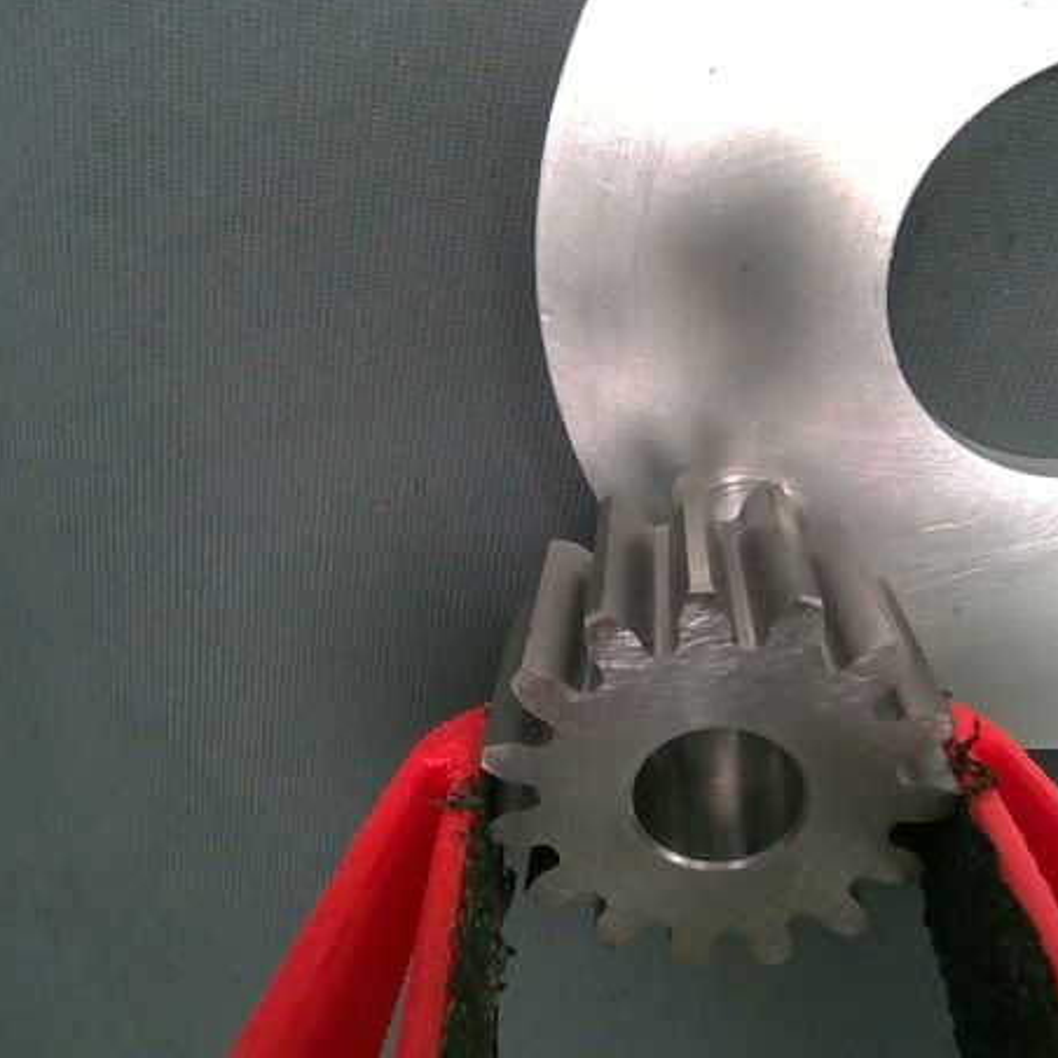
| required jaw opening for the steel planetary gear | 3.9 centimeters |
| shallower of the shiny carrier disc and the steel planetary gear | the steel planetary gear |
